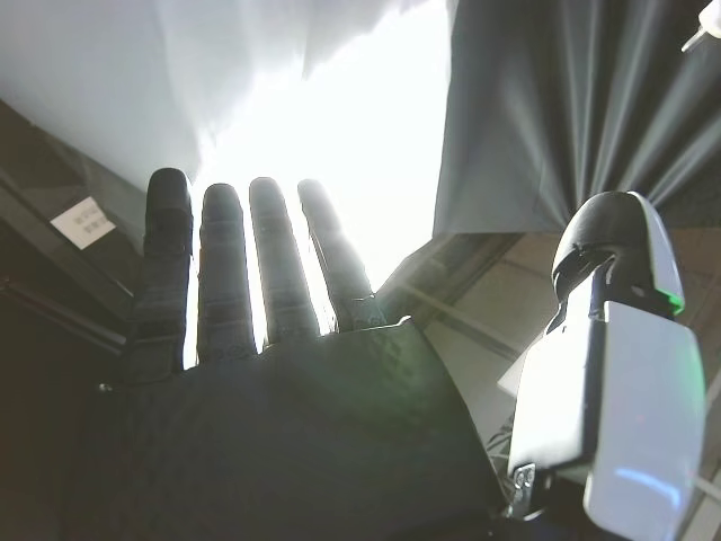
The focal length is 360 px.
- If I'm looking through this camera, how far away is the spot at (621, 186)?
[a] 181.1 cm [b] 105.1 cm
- b
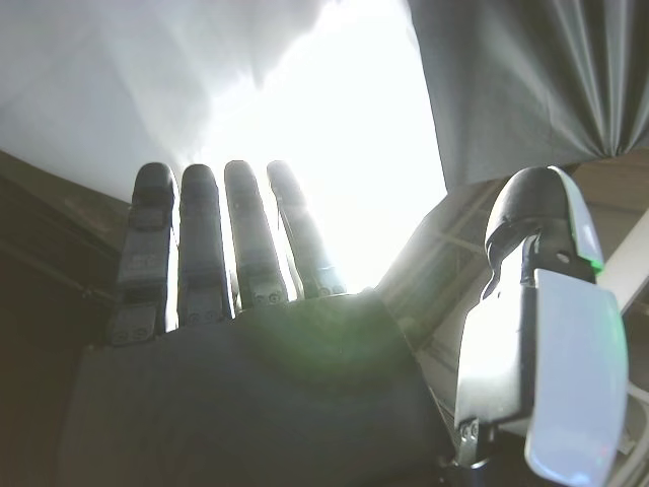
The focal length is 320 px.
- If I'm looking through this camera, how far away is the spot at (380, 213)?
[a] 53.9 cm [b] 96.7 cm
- b
